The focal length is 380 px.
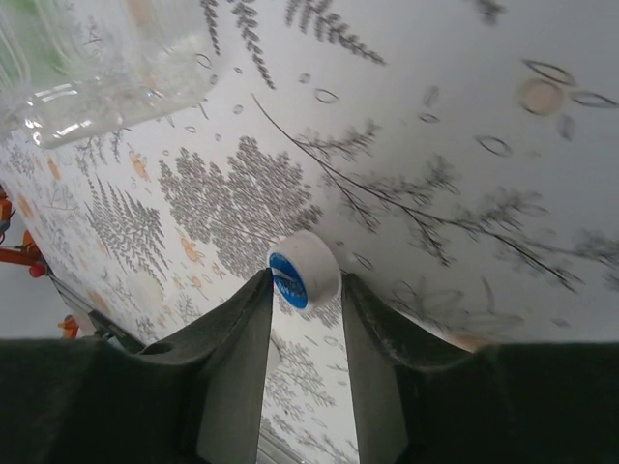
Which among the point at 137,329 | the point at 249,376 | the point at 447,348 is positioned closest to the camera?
the point at 447,348

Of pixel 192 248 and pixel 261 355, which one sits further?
pixel 192 248

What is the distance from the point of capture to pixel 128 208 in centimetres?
27.2

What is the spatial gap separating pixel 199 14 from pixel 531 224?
12.9cm

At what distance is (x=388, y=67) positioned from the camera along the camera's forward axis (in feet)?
0.327

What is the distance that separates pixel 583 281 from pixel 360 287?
0.196 ft

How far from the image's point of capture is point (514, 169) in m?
0.091

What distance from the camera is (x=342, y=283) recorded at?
0.148m

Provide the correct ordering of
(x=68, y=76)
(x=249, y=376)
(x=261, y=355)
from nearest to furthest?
(x=249, y=376), (x=261, y=355), (x=68, y=76)

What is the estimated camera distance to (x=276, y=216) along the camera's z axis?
0.162 meters

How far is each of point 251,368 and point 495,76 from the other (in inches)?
3.58

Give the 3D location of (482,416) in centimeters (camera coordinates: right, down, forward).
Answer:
(1.7, 1.8, 3.6)

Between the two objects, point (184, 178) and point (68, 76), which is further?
point (68, 76)

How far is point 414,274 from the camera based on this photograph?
12.7cm

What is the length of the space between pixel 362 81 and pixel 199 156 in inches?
3.87

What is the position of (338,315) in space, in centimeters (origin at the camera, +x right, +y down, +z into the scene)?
(1.2, 3.7, 16.6)

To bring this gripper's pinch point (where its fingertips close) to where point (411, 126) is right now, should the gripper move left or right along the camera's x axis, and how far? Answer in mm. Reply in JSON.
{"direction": "right", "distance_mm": 29}

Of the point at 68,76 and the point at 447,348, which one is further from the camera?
the point at 68,76

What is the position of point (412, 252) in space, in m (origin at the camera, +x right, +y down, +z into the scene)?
(0.033, 0.007, 0.123)

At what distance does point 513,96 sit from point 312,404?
19.7 centimetres

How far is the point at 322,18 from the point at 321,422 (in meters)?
0.213

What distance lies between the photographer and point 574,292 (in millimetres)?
95

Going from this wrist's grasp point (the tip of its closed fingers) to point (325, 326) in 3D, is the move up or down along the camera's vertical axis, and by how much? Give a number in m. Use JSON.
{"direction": "down", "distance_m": 0.025}

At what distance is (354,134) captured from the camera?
0.382 feet

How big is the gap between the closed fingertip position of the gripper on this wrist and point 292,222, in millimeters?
24

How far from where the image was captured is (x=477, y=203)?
0.331 feet

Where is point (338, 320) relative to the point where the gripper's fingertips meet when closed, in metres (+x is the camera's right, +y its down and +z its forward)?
(0.014, 0.020, 0.018)
